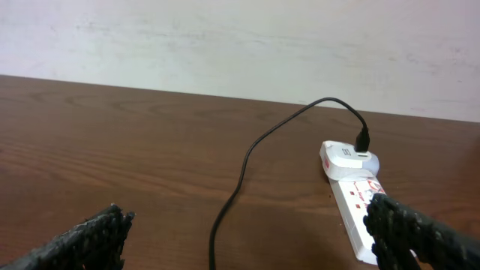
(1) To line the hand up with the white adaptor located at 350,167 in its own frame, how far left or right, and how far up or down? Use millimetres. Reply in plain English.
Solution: The sideways and vertical offset from the gripper's axis to the white adaptor located at 350,167 is 148mm right and 103mm down.
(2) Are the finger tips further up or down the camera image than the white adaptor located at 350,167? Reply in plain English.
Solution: In the camera image, the finger tips appear further down.
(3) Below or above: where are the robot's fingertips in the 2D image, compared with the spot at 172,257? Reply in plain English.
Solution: The robot's fingertips appear above the spot at 172,257 in the 2D image.
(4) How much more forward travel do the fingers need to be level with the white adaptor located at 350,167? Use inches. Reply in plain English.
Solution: The fingertips would draw even with the white adaptor located at 350,167 after a forward move of 8.0in.
